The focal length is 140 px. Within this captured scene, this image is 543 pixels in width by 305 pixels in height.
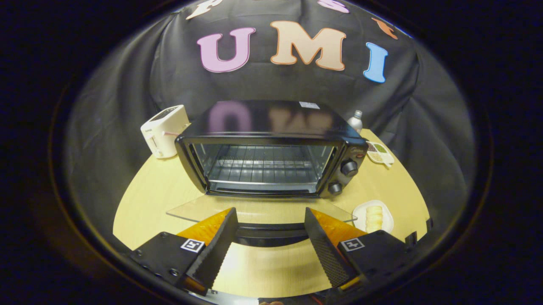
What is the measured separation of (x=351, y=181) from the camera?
38.7 centimetres

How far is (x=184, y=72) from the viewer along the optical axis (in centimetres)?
46.5

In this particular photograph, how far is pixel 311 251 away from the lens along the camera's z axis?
0.223 metres

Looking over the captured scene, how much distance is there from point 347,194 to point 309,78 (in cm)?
57.8

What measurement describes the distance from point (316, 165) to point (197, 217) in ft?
1.077

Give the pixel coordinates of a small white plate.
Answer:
(387, 219)

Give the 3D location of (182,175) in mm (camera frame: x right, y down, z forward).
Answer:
(-287, 62, 364)

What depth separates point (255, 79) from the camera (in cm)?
54.2

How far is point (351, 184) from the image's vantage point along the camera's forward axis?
1.235 feet

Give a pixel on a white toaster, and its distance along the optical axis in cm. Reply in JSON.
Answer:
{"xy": [165, 130], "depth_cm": 34.7}

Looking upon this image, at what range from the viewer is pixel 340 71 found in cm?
48.5

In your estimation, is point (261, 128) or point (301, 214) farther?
point (301, 214)

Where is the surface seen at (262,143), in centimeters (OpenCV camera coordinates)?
(-1.7, -2.4, 20.3)

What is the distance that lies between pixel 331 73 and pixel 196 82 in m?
0.664

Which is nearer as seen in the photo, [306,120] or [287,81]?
[306,120]

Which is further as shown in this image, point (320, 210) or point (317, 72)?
point (317, 72)

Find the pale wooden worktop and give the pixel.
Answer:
(144,203)

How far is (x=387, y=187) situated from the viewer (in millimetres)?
358

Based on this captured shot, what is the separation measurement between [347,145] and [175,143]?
0.288 m

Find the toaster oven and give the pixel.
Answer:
(271, 148)

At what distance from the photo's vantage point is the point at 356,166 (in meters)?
0.232
